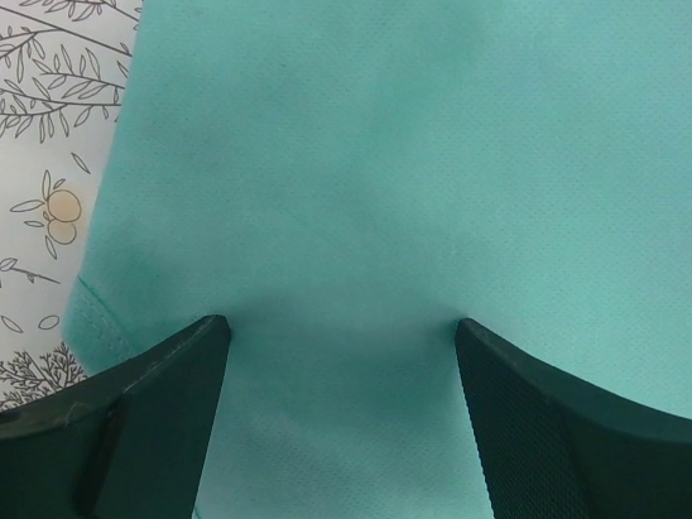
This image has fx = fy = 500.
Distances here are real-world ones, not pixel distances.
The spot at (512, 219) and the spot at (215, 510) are 5.4 in apart.
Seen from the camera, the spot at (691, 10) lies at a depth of 5.3 in.
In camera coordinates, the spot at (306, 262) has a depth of 5.9 in.
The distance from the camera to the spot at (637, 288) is 5.9 in.
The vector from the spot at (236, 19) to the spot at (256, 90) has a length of 0.8 in.
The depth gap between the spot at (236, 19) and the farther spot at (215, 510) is 1.2 in.
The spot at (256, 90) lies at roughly 5.5 in from the camera.
